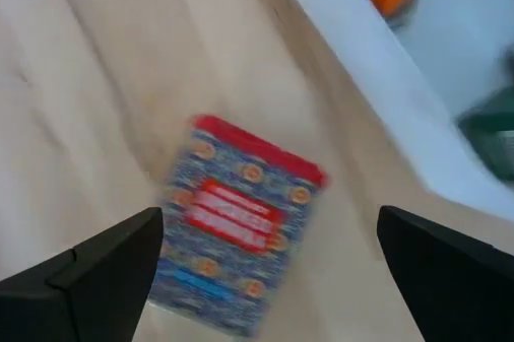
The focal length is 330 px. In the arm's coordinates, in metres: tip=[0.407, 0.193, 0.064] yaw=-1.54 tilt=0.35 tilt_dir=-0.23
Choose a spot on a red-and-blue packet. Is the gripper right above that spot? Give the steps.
Red-and-blue packet: pixel (238, 223)
Going straight down, the gripper lands at: (259, 207)
Gap right in the image ≈ -0.009 m
Gap up in the image ≈ -0.007 m
Image right, in the arm's axes = (cos(yaw), sin(yaw)) = (cos(-1.54), sin(-1.54)) = (0.031, -1.000)
Image up, in the arm's axes = (-sin(yaw), cos(yaw)) = (1.000, 0.031)
Move = gap right * image right + gap up * image up = -0.009 * (0.031, -1.000) + (-0.007) * (1.000, 0.031) = (-0.007, 0.009) m
Goal = tip + move = (0.407, 0.193) + (-0.007, 0.009) = (0.400, 0.202) m
Distance to move = sqrt((-0.007)^2 + 0.009^2) = 0.011 m
Lined up (within 0.02 m)? 0.011 < 0.02, so yes
